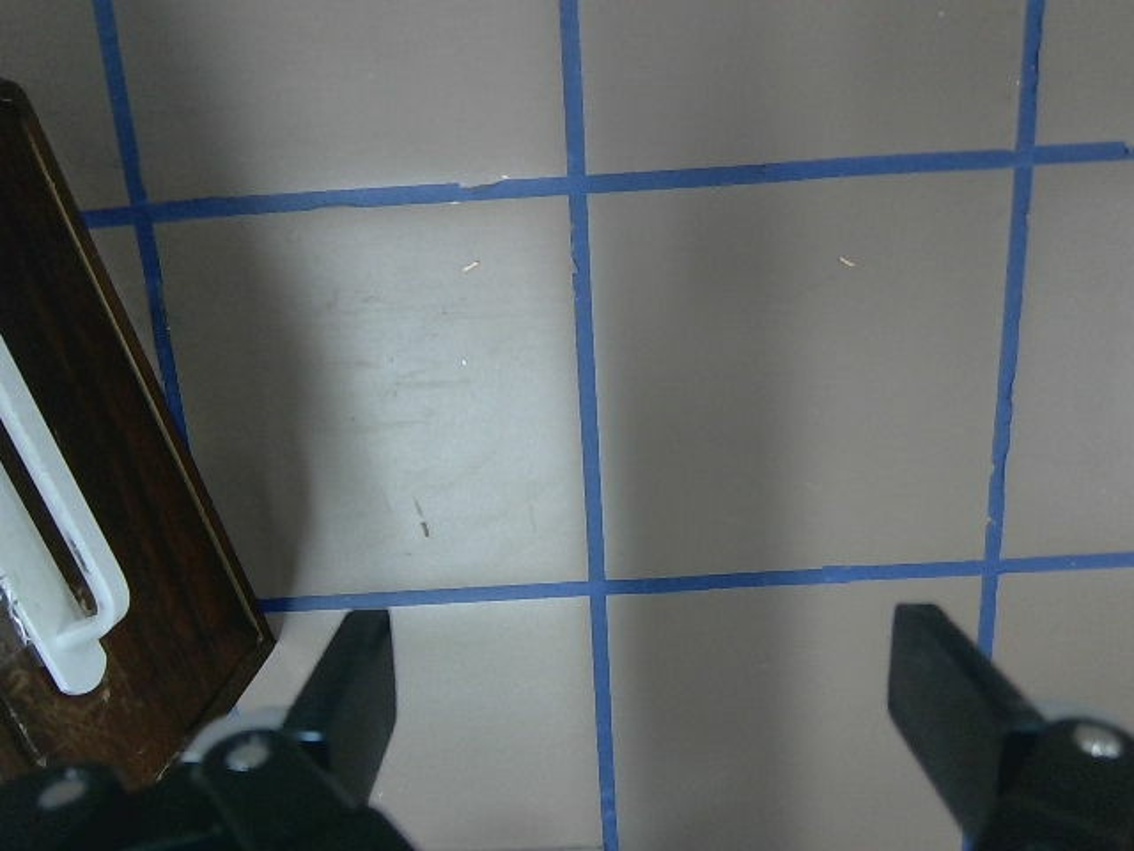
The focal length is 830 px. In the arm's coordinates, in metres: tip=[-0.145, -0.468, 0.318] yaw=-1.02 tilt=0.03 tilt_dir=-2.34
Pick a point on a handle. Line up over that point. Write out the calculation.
Handle: pixel (45, 610)
Where the gripper would land: (609, 361)
Gap right in the image: about -0.229 m
Gap up in the image: about -0.071 m
Image right, in the arm's axes = (cos(yaw), sin(yaw)) = (cos(-1.02), sin(-1.02)) = (0.523, -0.852)
Image up, in the arm's axes = (-sin(yaw), cos(yaw)) = (0.852, 0.523)
Move = gap right * image right + gap up * image up = -0.229 * (0.523, -0.852) + (-0.071) * (0.852, 0.523) = (-0.180, 0.158) m
Goal = tip + move = (-0.145, -0.468) + (-0.180, 0.158) = (-0.325, -0.310) m
Distance to move = sqrt((-0.180)^2 + 0.158^2) = 0.240 m
Lined up before moving (within 0.02 m)? 0.240 >= 0.02, so no
